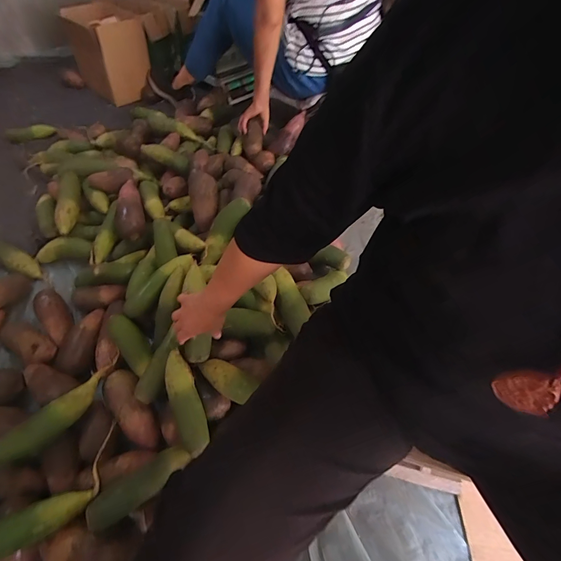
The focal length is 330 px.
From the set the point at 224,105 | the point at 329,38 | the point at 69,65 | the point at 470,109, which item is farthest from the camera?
the point at 69,65

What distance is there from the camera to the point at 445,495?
62.8cm

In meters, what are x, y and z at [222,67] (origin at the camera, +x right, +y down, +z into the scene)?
(-0.270, -0.935, 1.444)

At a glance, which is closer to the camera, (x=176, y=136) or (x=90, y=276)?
(x=90, y=276)

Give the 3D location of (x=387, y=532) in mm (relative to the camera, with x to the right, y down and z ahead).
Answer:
(181, 442, 581)

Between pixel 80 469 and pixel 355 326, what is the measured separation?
0.537 meters

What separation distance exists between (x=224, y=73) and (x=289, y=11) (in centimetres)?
59.3

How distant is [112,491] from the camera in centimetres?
48.9

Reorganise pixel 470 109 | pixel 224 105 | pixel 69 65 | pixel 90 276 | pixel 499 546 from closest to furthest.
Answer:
pixel 470 109 < pixel 499 546 < pixel 90 276 < pixel 224 105 < pixel 69 65

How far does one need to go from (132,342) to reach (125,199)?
0.414m

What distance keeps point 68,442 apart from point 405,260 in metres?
0.653

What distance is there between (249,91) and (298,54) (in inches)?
23.45

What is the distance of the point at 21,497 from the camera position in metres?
0.519

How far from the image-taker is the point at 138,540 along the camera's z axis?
462 mm

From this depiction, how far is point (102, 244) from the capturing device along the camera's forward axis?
84.1 centimetres

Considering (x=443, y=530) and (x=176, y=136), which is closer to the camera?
(x=443, y=530)

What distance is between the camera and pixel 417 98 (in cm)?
18.9

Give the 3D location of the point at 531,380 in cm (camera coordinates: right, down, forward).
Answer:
(17.1, 7.0, 24.4)

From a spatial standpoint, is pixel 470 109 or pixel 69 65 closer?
pixel 470 109

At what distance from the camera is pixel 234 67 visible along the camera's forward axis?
150.4 centimetres

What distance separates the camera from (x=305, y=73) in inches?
42.44

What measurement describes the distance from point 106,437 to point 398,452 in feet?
1.597

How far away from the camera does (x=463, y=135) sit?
18.7 centimetres
